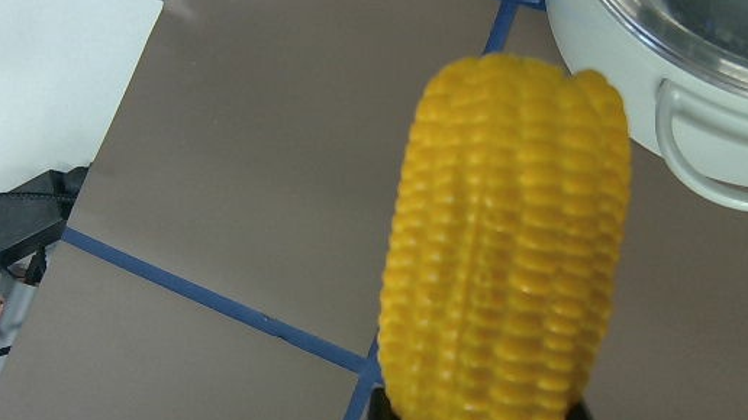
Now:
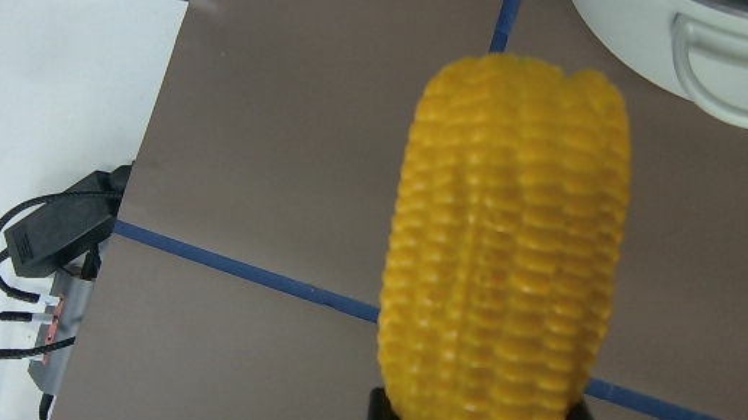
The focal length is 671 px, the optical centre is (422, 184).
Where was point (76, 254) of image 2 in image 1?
[21, 255]
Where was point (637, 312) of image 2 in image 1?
[597, 371]
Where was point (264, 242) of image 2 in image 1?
[219, 264]
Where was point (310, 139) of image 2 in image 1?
[277, 161]
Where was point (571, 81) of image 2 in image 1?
moved
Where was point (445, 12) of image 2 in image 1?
[427, 42]
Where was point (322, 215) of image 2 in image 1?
[282, 240]
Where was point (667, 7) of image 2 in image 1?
[654, 71]
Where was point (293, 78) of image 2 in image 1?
[265, 95]
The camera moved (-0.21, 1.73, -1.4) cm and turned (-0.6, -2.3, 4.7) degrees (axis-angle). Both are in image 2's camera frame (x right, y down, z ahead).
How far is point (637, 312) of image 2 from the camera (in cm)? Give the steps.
In image 1: (597, 371)
Lens distortion: small
Corrected for the turn = (597, 371) rotated by (0.6, 2.3, -4.7) degrees = (640, 349)
Disparity in y = 349 - 312 = 37 px
Pixels from centre = 349 - 184 = 165 px
Depth = (focal length · move down - pixels from centre · move ahead) / disparity = (671 · 1.73 - 165 · (-1.4)) / 37 = (1160.83 - (-231)) / 37 = 1391.83 / 37 = 37.6 cm
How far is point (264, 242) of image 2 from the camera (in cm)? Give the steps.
In image 1: (219, 264)
Lens distortion: small
Corrected for the turn = (219, 264) rotated by (0.6, 2.3, -4.7) degrees = (255, 271)
Disparity in y = 271 - 242 = 29 px
Pixels from centre = 271 - 184 = 87 px
Depth = (focal length · move down - pixels from centre · move ahead) / disparity = (671 · 1.73 - 87 · (-1.4)) / 29 = (1160.83 - (-121.8)) / 29 = 1282.63 / 29 = 44.2 cm
